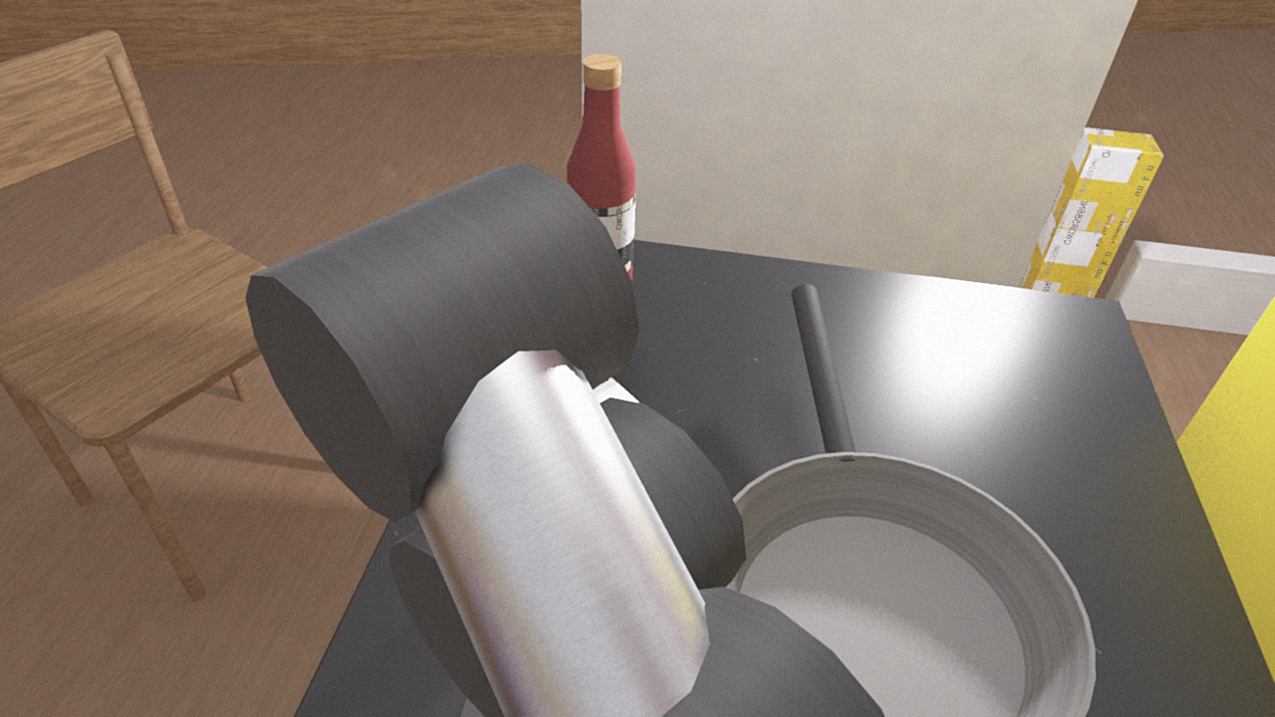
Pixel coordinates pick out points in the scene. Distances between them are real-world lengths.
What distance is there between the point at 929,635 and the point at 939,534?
8.3 cm

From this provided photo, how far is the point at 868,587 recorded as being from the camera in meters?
0.586

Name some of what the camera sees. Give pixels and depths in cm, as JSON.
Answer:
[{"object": "pan", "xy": [912, 574], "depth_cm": 59.5}]

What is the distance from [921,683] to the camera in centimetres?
53.5

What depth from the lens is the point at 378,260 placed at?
0.972 feet

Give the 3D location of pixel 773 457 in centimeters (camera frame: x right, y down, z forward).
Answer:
(10.8, 7.9, 67.7)

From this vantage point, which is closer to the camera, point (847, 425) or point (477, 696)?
point (477, 696)

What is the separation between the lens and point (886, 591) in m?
0.584

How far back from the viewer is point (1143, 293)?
226.1cm

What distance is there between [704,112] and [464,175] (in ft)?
5.956

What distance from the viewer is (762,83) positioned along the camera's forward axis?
106.6cm

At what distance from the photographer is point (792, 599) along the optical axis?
576 millimetres

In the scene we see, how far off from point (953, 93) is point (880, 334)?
413 millimetres

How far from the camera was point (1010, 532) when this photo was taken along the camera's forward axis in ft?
1.917

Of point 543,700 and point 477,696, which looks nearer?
point 543,700

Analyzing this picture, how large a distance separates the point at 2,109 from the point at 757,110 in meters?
1.184

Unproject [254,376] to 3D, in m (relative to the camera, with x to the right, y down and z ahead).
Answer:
(-0.919, 0.044, 2.044)

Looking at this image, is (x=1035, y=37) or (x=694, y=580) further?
(x=1035, y=37)
